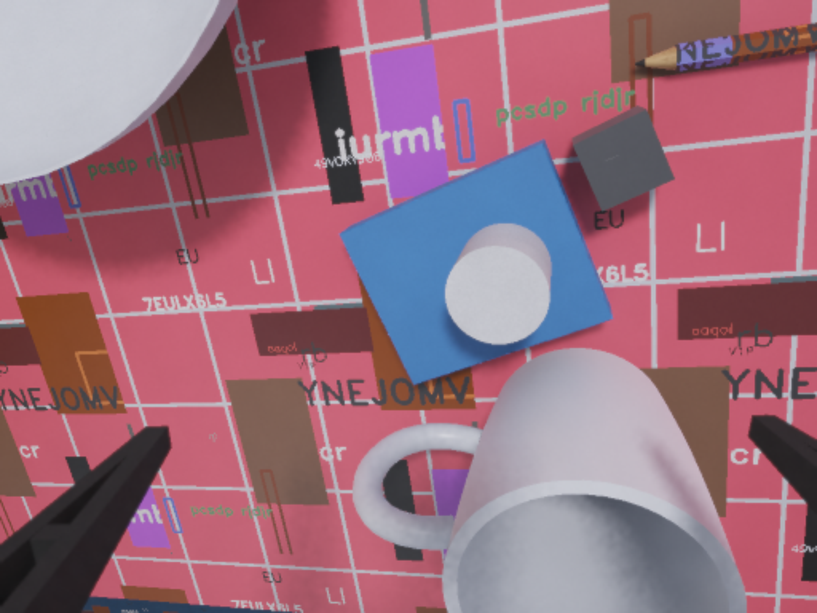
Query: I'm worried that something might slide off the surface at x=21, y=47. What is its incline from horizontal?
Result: roughly 41 deg
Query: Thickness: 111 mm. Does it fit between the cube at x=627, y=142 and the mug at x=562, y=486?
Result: no
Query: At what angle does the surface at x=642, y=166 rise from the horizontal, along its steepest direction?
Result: roughly 0 deg
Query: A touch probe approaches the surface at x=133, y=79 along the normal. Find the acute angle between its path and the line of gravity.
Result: roughly 48 deg
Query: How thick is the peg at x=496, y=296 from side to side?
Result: roughly 32 mm
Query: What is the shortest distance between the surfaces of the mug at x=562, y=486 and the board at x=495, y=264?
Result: roughly 9 mm
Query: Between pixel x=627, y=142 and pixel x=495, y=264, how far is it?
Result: roughly 55 mm
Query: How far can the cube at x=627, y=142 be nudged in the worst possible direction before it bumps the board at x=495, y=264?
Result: roughly 9 mm
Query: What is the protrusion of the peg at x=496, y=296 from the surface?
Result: roughly 31 mm
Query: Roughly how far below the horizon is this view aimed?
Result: roughly 66 deg
